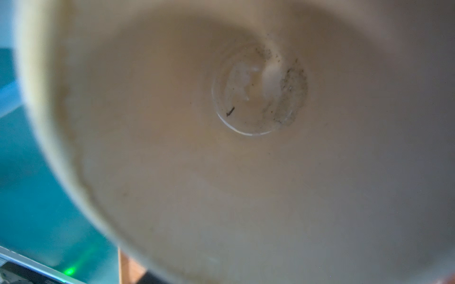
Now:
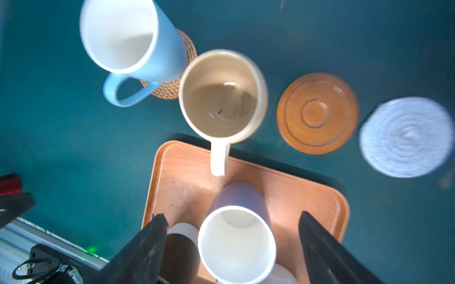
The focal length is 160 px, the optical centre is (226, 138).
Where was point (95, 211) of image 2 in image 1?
[60, 235]
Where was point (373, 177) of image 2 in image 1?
out of view
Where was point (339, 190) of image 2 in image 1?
out of view
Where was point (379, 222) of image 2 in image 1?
out of view
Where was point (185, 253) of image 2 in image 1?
out of view
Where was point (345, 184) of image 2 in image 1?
out of view
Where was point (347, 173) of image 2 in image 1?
out of view
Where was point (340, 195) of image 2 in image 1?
out of view
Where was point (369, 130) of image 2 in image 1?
out of view
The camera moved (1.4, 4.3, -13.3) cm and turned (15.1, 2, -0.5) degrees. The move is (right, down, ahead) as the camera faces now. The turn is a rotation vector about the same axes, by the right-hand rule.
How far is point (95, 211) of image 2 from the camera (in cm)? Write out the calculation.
Match in image 1: (60, 235)
Lens distortion: small, but non-square pixels can throw off triangulation
Depth by eye ≈ 30.2 cm
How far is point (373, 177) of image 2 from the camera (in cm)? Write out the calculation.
Match in image 1: out of view, so can't triangulate
Depth by eye ≈ 23.6 cm
